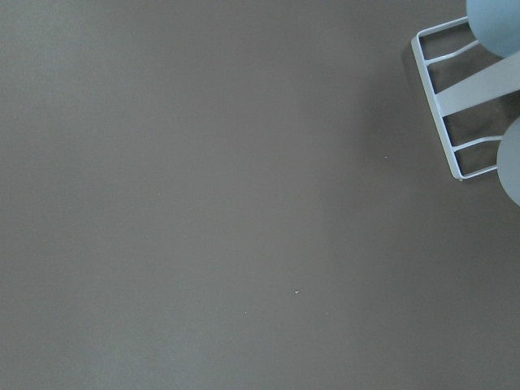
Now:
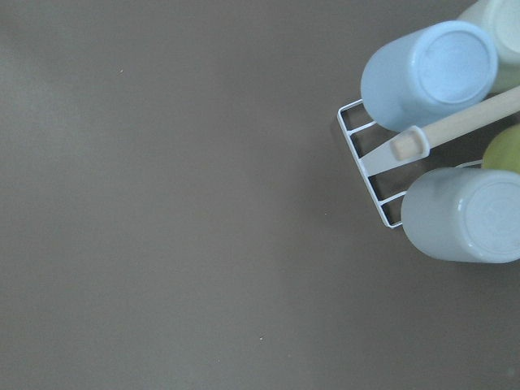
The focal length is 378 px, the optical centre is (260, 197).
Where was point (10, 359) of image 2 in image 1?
[6, 293]
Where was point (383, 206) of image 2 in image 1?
[455, 154]
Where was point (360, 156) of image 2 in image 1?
[436, 92]
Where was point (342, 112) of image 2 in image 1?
[420, 37]
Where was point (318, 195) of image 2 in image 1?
[380, 134]
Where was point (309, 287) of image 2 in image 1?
[358, 239]
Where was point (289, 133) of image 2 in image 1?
[354, 58]
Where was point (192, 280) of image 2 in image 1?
[224, 221]
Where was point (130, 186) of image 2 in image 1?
[158, 105]
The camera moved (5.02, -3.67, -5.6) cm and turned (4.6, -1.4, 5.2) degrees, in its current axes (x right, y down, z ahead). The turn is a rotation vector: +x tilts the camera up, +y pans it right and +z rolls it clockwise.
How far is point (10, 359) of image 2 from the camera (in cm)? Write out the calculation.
Same point in image 1: (6, 293)
Lens distortion: small
With the camera's turn undone = (6, 293) rotated by (-4.6, 1.4, -5.2) degrees = (24, 347)
Shift in x = 24 - 10 = 14 px
Pixels from centre = 24 - 260 = -236 px
Depth = (focal length * move right - pixels from centre * move ahead) / shift = (378 * 5.02 - (-236) * (-5.6)) / 14 = (1897.56 - 1321.6) / 14 = 575.96 / 14 = 41.1 cm
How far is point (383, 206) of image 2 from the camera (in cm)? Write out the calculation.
Same point in image 1: (455, 154)
Lens distortion: small
With the camera's turn undone = (455, 154) rotated by (-4.6, 1.4, -5.2) degrees = (462, 166)
Shift in x = 462 - 383 = 79 px
Pixels from centre = 462 - 260 = 202 px
Depth = (focal length * move right - pixels from centre * move ahead) / shift = (378 * 5.02 - 202 * (-5.6)) / 79 = (1897.56 - (-1131.2)) / 79 = 3028.76 / 79 = 38.3 cm
